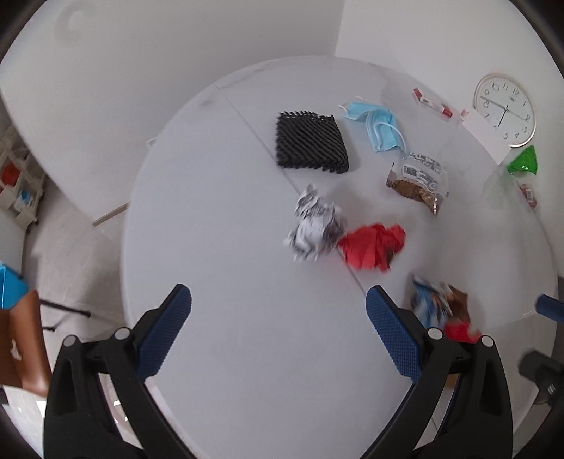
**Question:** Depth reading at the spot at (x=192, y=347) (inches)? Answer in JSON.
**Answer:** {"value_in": 7.0}

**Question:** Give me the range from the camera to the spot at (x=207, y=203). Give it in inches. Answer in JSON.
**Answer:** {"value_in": 10.1}

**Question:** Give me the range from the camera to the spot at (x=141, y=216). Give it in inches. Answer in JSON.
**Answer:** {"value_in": 9.6}

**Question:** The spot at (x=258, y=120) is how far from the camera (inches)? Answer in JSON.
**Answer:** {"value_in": 13.6}

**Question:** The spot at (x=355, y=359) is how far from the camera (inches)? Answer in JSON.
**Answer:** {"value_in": 7.1}

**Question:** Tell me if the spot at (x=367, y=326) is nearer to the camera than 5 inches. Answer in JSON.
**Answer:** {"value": false}

